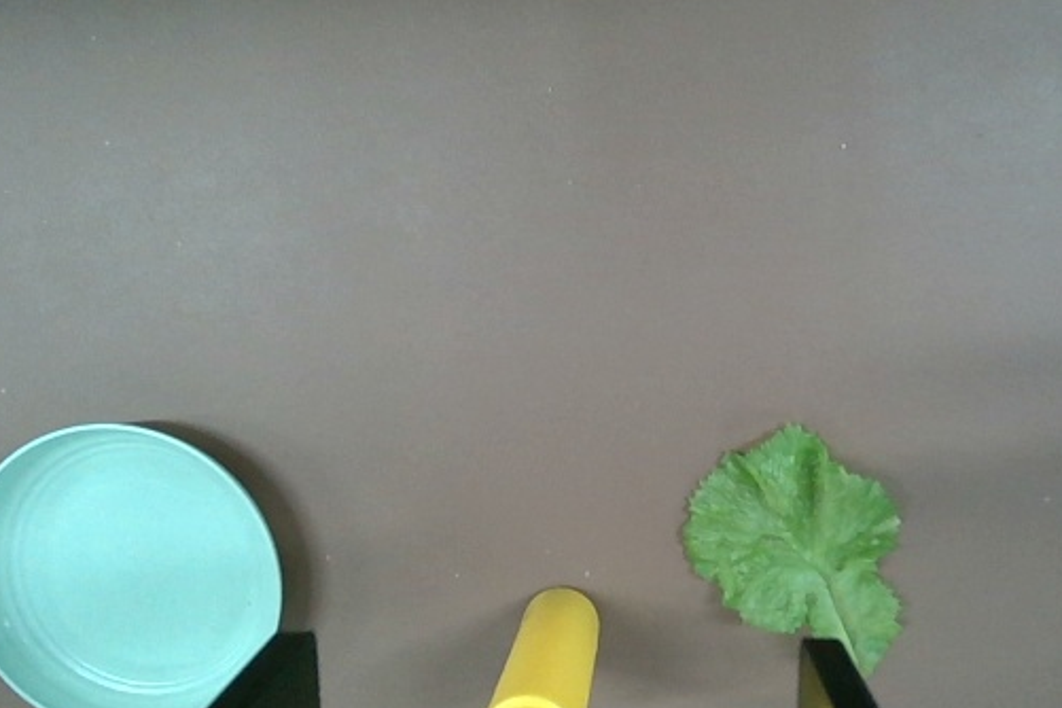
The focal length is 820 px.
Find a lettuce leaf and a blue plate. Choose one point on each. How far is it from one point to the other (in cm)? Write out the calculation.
Lettuce leaf: at (791, 533), depth ≈ 48.9 cm
Blue plate: at (117, 556), depth ≈ 51.2 cm
Offset across the image ≈ 41.9 cm
Depth offset = 51.2 - 48.9 = 2.3 cm
Straight-line distance = √(offset across the image² + depth offset²) = √(41.9² + 2.3²) = 42.0 cm
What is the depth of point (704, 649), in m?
0.510
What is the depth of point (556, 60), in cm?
47.1
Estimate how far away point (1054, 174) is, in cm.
46.9
